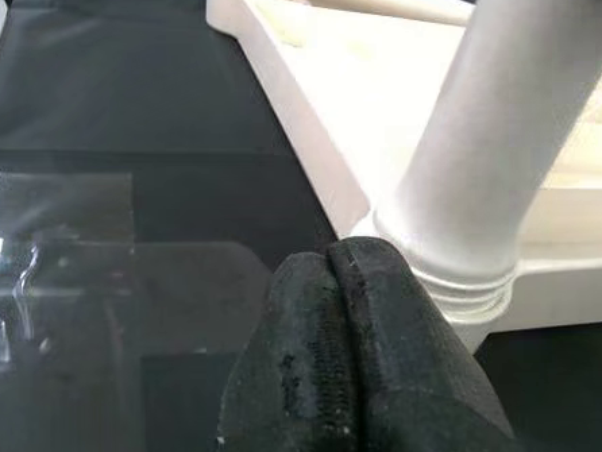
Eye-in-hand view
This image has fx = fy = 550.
Can you tell if pixel column 471, row 35 is closer to the camera than pixel column 577, row 336?
(A) Yes
(B) No
=> (A) Yes
Can you tell if pixel column 393, row 10 is closer to the camera than pixel column 88, row 278?
(A) No
(B) Yes
=> (A) No
Can you tell if pixel column 458, row 70 is closer to the camera than pixel column 170, row 336?
(A) No
(B) Yes
=> (B) Yes
